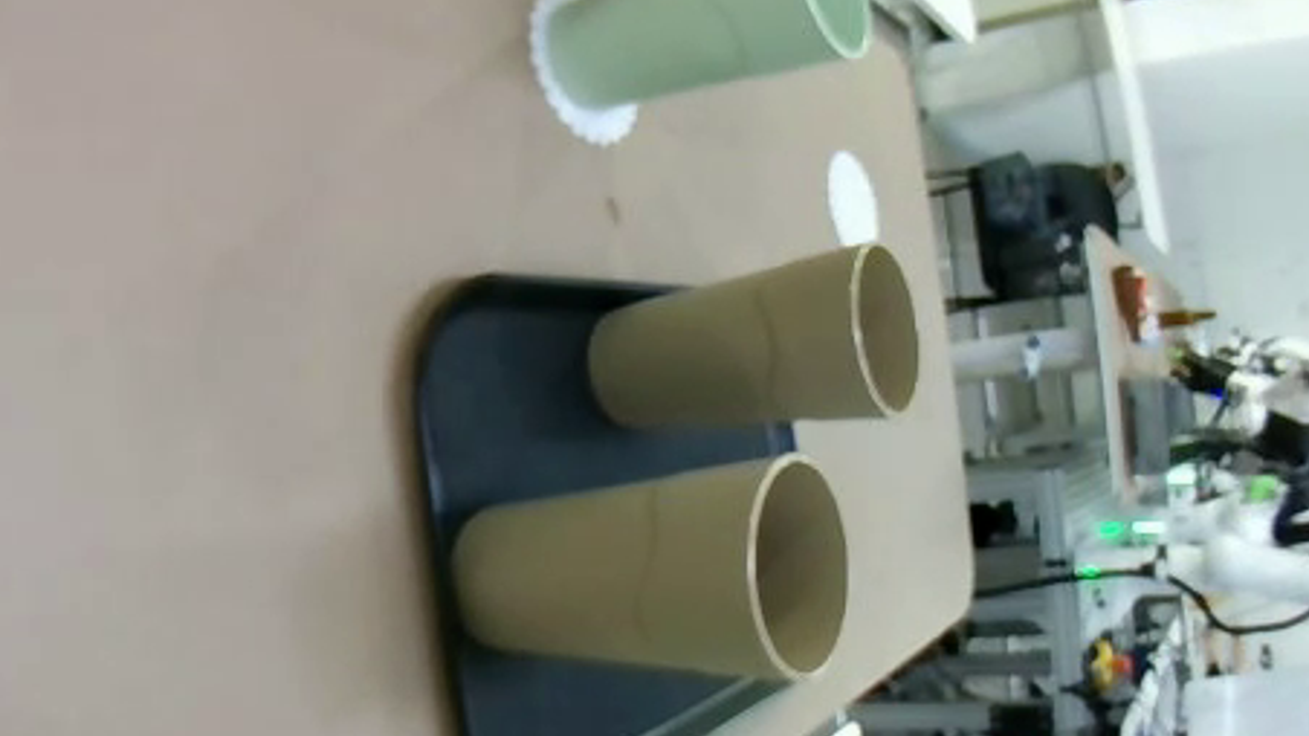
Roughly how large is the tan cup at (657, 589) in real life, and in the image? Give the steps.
Actual size: about 16.7 cm
Endpoints: (463, 622), (846, 558)
Size in pixels = sqrt((846 - 463)^2 + (622 - 558)^2) = 388 px
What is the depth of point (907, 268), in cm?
100.3
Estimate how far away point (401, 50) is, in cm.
44.9
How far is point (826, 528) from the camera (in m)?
0.430
